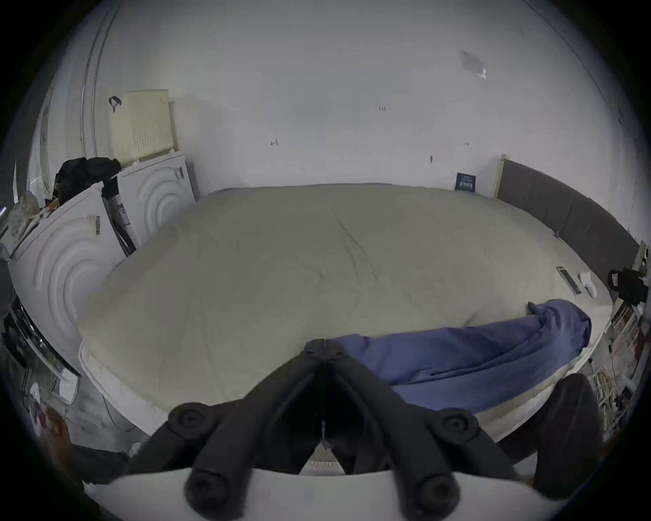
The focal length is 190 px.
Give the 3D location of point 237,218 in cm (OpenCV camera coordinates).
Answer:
(-33.0, -15.9, 65.7)

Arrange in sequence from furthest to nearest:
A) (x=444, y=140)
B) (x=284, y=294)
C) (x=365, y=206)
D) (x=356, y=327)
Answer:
(x=444, y=140) > (x=365, y=206) > (x=284, y=294) > (x=356, y=327)

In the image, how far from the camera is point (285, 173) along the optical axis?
1.103 meters

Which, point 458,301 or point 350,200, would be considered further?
point 350,200

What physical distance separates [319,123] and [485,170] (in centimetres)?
120.8

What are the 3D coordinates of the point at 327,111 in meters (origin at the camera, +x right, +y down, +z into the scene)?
(0.006, -0.855, 0.879)

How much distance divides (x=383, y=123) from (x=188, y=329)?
4.147ft

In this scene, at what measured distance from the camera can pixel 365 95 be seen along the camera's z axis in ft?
2.667

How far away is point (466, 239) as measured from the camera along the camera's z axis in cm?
50.3

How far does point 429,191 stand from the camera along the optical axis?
95.8 centimetres

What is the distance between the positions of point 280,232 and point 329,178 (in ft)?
2.396

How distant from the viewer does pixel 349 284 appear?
36.4 centimetres

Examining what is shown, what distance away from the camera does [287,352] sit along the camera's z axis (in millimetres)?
254

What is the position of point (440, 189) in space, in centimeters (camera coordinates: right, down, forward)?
(73.5, -46.1, 103.7)

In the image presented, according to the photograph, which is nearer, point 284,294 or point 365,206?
point 284,294

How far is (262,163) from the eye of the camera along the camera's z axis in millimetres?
1067

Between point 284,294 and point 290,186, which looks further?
point 290,186

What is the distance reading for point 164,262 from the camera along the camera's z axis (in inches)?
17.59

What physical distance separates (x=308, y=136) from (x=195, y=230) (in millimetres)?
814

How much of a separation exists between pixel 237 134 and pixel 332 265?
1.113 m

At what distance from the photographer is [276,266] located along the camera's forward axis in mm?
418

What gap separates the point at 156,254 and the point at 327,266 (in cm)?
57.9

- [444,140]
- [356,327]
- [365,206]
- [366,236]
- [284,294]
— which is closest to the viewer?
[356,327]
